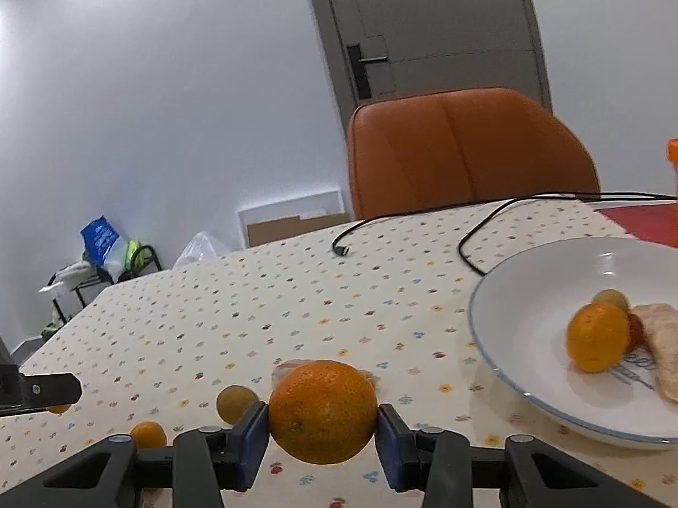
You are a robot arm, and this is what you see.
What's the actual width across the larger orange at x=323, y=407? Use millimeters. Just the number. 34
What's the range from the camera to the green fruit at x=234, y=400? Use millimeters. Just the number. 240
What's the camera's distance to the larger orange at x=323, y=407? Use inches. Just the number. 4.8
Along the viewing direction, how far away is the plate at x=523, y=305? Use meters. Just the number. 0.252
